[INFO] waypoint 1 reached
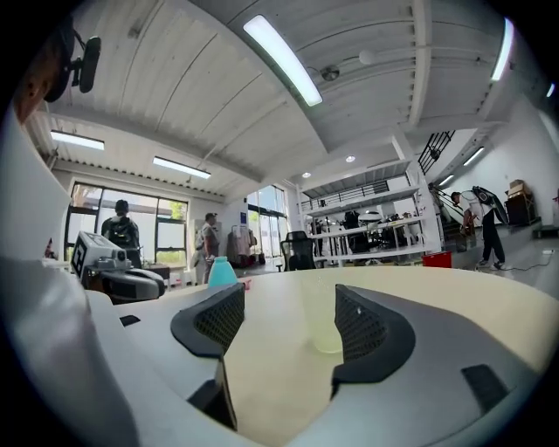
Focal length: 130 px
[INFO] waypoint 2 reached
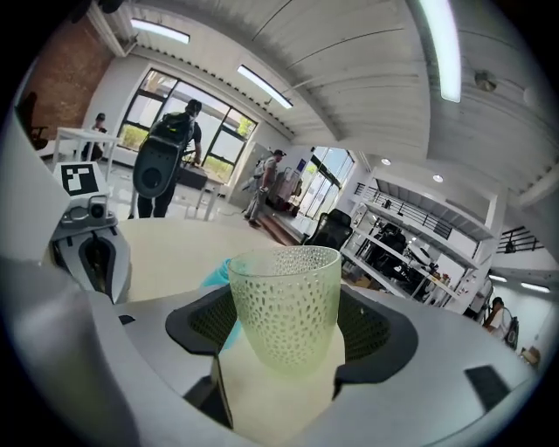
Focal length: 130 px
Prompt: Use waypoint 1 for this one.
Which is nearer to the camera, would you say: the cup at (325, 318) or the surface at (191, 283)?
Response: the cup at (325, 318)

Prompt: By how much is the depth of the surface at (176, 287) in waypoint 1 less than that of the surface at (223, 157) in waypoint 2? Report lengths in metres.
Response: 0.76 m

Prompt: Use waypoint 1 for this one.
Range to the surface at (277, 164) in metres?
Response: 3.03 m

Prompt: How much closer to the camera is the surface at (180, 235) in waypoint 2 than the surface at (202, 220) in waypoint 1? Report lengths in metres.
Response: 3.00 m

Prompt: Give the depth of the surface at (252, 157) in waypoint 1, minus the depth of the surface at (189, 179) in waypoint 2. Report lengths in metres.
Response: 1.49 m

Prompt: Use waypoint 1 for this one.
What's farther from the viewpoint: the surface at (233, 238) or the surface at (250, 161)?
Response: the surface at (233, 238)

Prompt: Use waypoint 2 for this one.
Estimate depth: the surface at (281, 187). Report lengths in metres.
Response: 4.62 m

